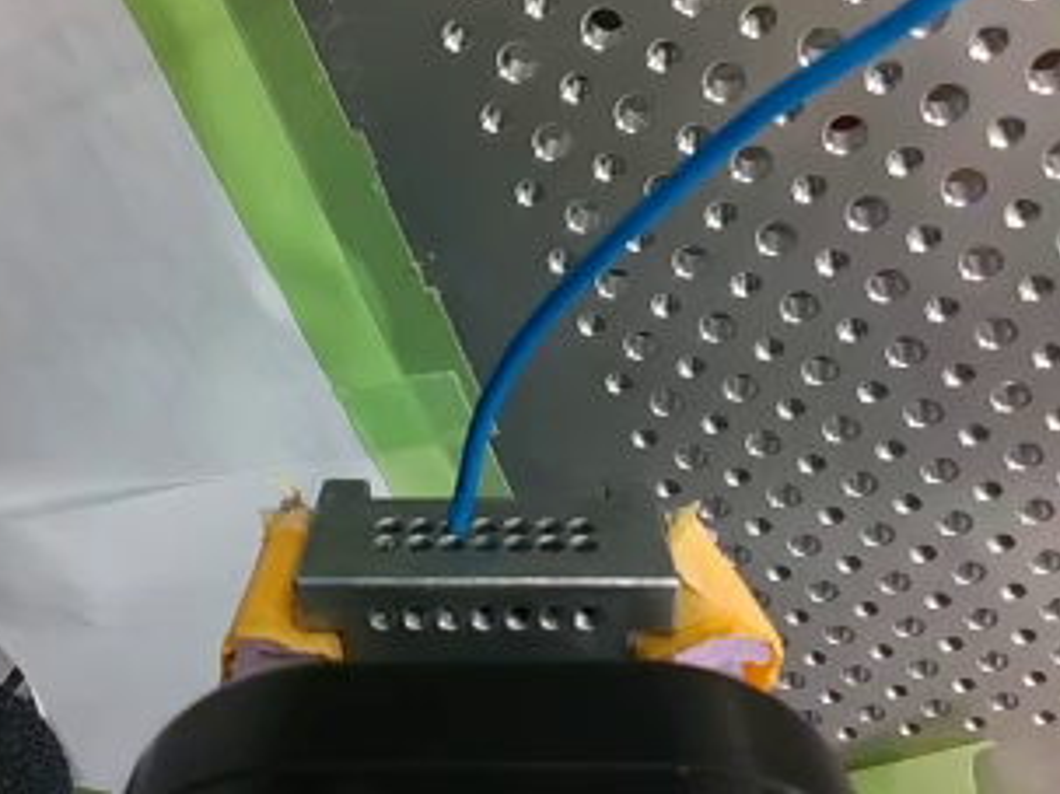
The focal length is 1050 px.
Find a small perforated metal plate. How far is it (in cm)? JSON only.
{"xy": [879, 362], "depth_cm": 26.2}
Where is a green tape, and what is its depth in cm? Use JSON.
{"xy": [211, 8], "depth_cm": 24.2}
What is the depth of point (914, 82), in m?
0.218
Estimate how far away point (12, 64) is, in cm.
26.8
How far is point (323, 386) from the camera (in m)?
0.311
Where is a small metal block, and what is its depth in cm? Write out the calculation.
Position in the image: (540, 589)
Opposite edges: (302, 570), (673, 570)
Size in the image = 673 - 302 = 371 px
Physical size ≈ 3.9 cm
Distance from the camera = focal length * physical size / size in the image = 1050 * 3.9 / 371 = 11.0 cm
